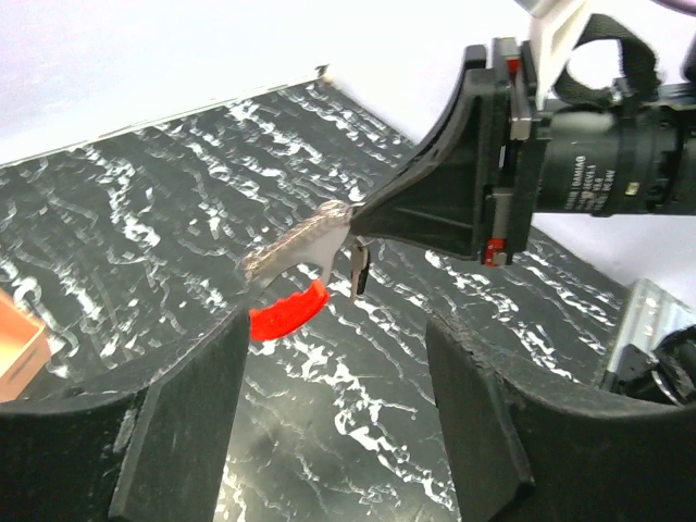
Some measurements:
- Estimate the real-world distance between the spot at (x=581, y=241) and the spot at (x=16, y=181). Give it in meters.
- approx. 0.860 m
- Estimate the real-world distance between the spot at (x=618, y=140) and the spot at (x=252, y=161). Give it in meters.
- approx. 0.535 m
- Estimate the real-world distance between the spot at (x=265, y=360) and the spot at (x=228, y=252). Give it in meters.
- approx. 0.149 m
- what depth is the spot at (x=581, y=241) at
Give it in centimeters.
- approx. 76.2 cm
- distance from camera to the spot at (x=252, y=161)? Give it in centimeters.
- approx. 64.6 cm
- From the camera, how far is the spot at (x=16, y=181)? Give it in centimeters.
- approx. 49.7 cm
